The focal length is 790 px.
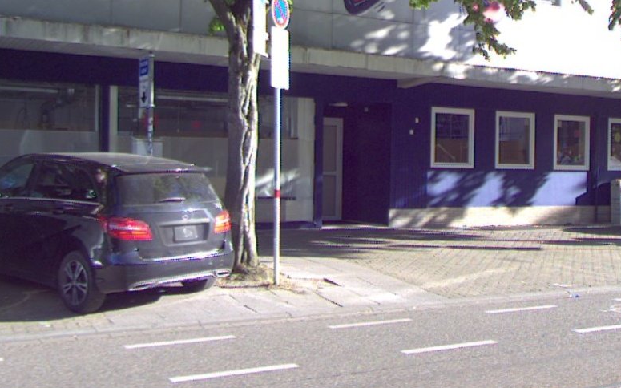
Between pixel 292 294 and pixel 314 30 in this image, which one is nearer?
pixel 292 294

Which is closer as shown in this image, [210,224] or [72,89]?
[210,224]

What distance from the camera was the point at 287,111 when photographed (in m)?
16.3

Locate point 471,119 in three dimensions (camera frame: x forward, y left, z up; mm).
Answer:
(17869, -3732, 1657)

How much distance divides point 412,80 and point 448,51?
1138 millimetres

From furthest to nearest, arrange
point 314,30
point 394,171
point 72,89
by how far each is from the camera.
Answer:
point 72,89, point 394,171, point 314,30

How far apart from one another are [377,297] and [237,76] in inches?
131

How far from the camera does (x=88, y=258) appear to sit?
825cm

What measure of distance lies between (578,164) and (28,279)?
562 inches

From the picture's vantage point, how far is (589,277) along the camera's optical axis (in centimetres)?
1051

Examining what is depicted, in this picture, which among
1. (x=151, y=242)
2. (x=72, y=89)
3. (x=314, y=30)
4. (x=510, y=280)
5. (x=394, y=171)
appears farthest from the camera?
(x=72, y=89)

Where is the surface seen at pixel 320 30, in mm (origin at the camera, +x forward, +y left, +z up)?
(15984, -212, 3197)

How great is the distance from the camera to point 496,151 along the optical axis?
2015 centimetres

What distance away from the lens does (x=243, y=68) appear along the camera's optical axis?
10221 mm

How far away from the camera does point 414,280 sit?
9976mm

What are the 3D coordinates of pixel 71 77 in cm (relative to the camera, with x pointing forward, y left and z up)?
(1676, 490, 234)

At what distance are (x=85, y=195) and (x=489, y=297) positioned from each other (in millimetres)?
4483

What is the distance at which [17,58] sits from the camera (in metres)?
13.6

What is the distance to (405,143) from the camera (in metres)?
17.1

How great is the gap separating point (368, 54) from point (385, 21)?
7.15 ft

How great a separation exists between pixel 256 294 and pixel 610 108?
1399 centimetres

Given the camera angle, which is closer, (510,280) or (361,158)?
(510,280)

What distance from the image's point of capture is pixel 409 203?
1718 cm
